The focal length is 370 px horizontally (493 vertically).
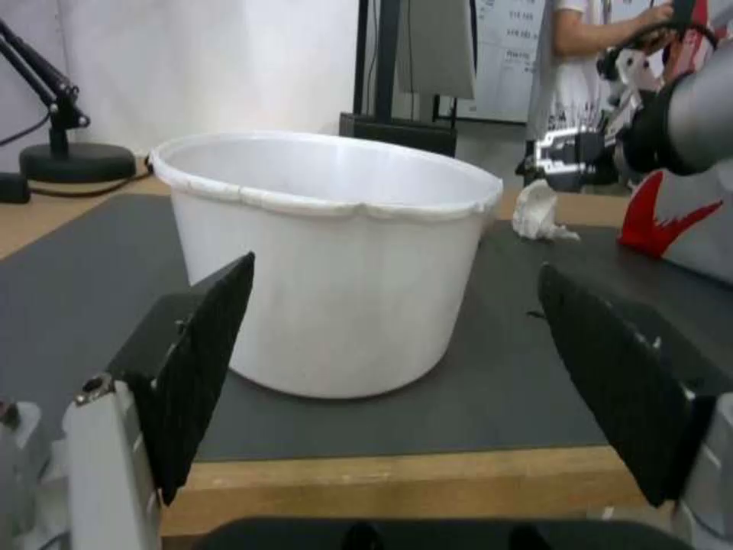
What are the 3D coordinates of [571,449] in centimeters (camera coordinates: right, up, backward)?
(11.2, -7.2, -20.3)

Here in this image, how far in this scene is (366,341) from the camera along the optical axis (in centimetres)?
19.3

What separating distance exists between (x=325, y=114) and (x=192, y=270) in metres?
0.619

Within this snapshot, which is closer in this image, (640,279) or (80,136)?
(640,279)

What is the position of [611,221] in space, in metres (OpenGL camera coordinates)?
(0.443, 0.074, -0.669)

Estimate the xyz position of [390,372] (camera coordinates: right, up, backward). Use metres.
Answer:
(0.013, -0.041, -0.209)

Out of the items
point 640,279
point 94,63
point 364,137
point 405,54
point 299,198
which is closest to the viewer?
point 299,198

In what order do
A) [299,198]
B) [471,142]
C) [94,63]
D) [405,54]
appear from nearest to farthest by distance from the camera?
[299,198], [94,63], [405,54], [471,142]

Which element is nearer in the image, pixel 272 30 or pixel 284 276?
pixel 284 276

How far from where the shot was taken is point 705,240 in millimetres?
432

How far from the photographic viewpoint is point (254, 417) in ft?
0.645

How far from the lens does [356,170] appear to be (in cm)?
35.7

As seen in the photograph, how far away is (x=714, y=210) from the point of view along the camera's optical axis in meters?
0.417

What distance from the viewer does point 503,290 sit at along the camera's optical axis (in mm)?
362

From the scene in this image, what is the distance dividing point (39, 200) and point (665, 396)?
58.2 cm

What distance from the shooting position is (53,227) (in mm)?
369

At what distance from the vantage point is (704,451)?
74mm

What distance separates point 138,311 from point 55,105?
0.446 m

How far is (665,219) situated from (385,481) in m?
0.496

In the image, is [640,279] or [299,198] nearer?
[299,198]

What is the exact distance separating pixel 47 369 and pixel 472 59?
6.159ft

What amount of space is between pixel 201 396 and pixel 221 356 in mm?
13

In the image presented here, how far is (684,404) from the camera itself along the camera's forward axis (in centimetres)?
7.4
